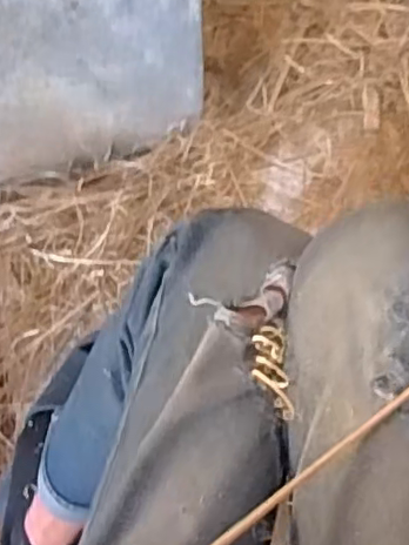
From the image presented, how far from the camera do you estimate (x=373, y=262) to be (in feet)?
1.38

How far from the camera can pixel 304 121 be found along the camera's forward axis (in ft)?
3.73

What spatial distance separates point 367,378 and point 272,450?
3.63 inches

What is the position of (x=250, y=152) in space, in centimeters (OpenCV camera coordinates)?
(6.8, -17.4, 110.2)

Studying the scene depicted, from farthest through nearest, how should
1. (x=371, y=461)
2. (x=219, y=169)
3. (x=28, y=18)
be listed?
(x=219, y=169) > (x=28, y=18) > (x=371, y=461)

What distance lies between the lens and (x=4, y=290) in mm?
981

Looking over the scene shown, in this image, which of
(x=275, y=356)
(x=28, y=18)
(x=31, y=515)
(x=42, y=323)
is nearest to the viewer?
(x=275, y=356)

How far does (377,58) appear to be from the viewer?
1157 mm

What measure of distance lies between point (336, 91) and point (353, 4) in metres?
0.18

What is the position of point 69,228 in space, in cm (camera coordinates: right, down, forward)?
(-18.6, -5.9, 101.9)

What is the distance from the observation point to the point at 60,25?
2.898ft

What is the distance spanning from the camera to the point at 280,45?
1.19 m

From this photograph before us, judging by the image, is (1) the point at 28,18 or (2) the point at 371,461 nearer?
(2) the point at 371,461

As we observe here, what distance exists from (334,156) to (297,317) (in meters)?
0.71

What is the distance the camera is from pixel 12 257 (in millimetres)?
1000

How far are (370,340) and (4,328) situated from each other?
26.06 inches

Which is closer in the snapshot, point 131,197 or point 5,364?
point 5,364

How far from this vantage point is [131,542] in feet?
1.41

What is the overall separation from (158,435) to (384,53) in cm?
88.7

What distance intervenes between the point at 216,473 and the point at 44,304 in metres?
0.59

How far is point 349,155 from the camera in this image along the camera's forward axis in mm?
1110

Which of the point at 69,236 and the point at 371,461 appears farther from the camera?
the point at 69,236

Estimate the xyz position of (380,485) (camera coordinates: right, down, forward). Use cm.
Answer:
(9.7, 11.7, 39.2)
